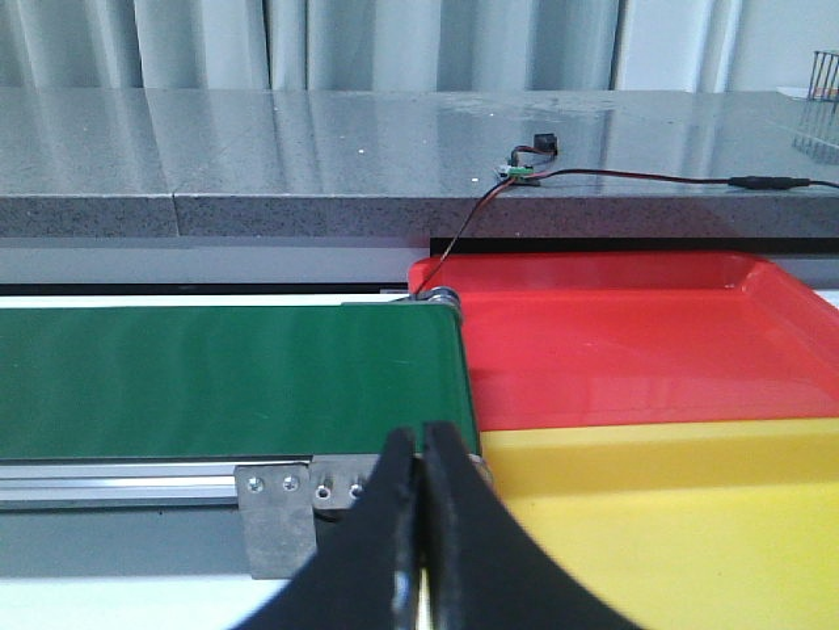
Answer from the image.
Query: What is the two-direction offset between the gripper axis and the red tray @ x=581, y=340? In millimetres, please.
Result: Right by 127 mm, then down by 142 mm
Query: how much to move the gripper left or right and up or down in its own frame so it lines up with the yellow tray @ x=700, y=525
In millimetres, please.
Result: Right by 145 mm, then down by 160 mm
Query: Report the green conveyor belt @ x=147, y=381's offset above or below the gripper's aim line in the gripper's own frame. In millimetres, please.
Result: Down by 90 mm
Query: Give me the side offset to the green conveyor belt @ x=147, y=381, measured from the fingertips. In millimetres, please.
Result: Left by 146 mm
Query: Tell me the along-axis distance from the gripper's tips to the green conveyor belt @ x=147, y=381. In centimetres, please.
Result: Roughly 20.7 cm
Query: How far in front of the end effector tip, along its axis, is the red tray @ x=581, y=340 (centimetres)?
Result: Roughly 37.8 cm
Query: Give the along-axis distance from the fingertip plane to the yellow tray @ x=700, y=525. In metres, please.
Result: Roughly 0.181 m
